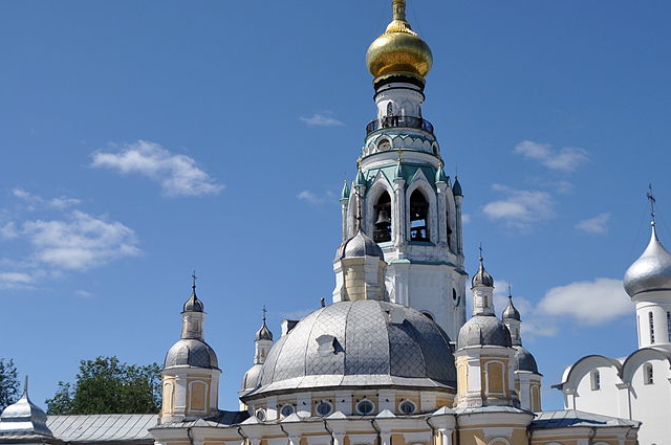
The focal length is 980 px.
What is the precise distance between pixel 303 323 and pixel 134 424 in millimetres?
11821

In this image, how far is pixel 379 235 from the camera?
197ft

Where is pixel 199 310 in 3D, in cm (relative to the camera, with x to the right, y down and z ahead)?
(-674, 440, 4920)

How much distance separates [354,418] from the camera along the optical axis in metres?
41.6

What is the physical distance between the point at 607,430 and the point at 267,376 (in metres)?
16.3

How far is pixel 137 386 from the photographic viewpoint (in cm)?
7261

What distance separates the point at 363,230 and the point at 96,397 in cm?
2596

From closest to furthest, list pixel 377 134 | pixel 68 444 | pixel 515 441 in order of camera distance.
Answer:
1. pixel 515 441
2. pixel 68 444
3. pixel 377 134

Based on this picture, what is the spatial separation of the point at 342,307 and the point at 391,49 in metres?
21.7

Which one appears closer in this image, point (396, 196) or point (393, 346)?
point (393, 346)

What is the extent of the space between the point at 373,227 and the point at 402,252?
313 centimetres

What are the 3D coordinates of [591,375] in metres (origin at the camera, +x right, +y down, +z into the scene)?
(14.33, 8.55, 53.63)

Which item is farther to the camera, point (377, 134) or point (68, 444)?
point (377, 134)

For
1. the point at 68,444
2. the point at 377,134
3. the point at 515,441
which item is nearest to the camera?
the point at 515,441

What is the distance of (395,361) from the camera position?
44268 millimetres

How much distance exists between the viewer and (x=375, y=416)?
41.8 meters

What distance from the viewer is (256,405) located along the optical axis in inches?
1804

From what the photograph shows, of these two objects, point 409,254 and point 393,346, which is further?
point 409,254

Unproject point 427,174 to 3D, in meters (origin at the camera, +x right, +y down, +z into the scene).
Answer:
(5.64, -2.96, 60.04)

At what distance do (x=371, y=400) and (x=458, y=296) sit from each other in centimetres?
1713

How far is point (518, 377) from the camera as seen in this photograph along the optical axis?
59202mm

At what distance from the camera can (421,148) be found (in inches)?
2402

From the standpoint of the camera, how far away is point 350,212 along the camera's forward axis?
60645 mm
